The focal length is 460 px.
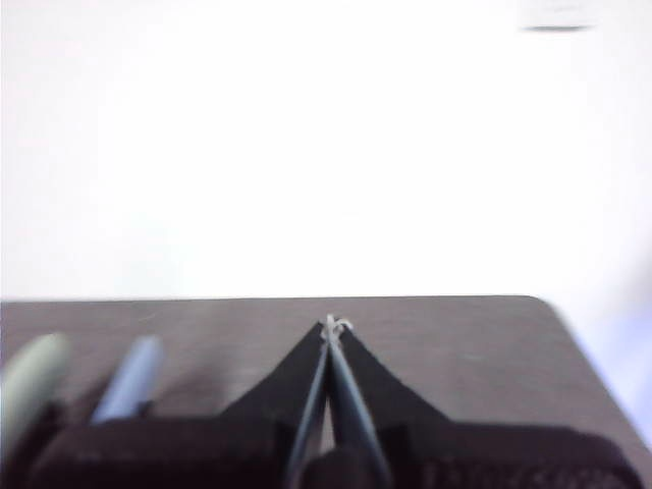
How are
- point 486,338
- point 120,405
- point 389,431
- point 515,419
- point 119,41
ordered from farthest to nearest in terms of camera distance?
1. point 486,338
2. point 119,41
3. point 515,419
4. point 120,405
5. point 389,431

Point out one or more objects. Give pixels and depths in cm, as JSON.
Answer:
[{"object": "green plate", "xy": [31, 378], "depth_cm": 46.1}]

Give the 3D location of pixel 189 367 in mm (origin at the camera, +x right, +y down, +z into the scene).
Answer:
(-222, 191, 709)

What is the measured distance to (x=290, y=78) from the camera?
69.0cm

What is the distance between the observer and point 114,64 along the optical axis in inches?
26.96

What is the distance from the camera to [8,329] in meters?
0.780

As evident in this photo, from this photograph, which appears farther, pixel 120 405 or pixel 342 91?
pixel 342 91

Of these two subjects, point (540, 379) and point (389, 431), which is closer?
point (389, 431)

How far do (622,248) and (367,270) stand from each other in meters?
0.449

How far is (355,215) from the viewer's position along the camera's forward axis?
792 millimetres

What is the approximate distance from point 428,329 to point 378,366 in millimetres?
718

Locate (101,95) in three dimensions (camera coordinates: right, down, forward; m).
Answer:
(-0.356, -0.227, 0.706)

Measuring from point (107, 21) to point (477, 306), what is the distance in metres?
0.756

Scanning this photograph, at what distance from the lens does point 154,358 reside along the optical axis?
49.2cm

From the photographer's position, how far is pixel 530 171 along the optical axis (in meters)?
0.747

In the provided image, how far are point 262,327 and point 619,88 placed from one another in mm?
673

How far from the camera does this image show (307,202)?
782 mm

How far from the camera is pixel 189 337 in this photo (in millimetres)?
769
